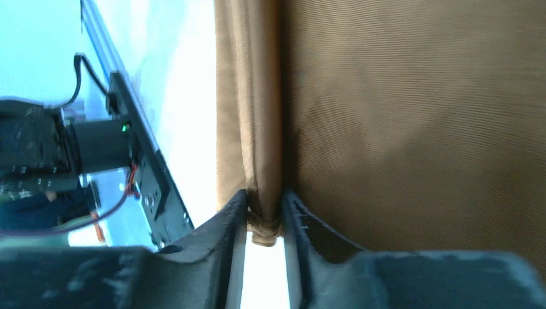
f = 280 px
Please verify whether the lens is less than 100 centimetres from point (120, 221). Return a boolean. True
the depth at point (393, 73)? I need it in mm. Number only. 96
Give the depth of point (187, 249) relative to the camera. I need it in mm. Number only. 72
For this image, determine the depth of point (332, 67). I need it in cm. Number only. 11.3
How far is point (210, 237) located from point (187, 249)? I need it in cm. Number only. 1.2
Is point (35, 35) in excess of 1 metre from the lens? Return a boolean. False
